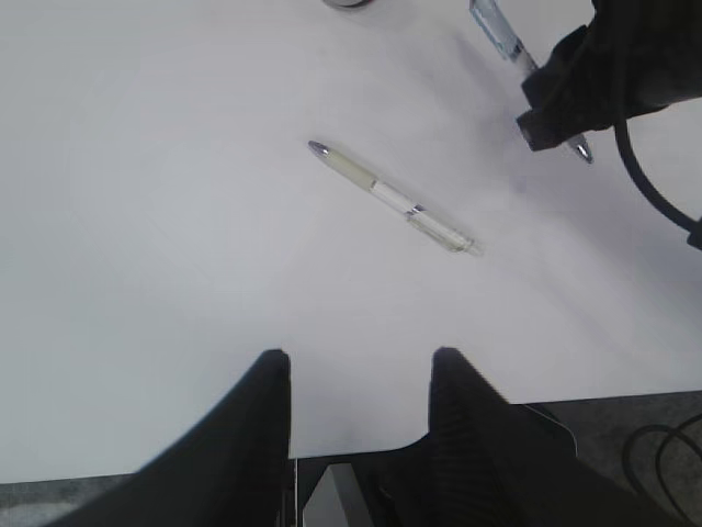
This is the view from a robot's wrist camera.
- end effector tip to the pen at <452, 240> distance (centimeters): 27.6
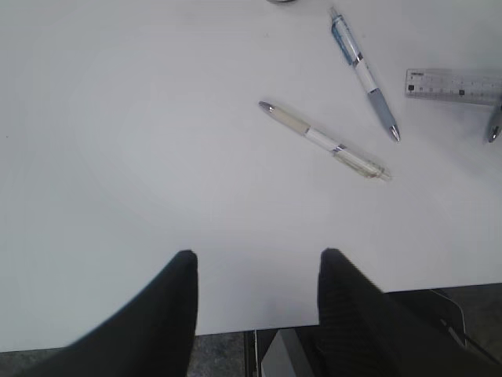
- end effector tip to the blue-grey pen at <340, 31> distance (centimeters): 32.5
